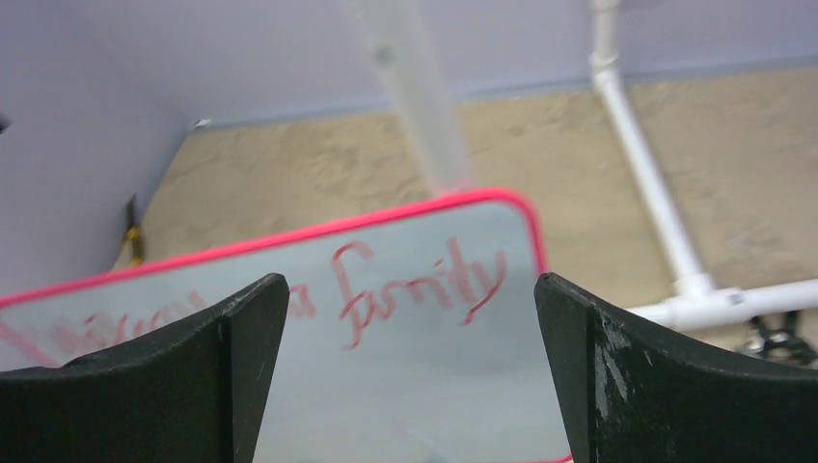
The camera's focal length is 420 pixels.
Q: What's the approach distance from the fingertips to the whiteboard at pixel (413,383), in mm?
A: About 58mm.
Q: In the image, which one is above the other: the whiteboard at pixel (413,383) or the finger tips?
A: The finger tips.
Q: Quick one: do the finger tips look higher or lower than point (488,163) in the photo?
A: Lower.
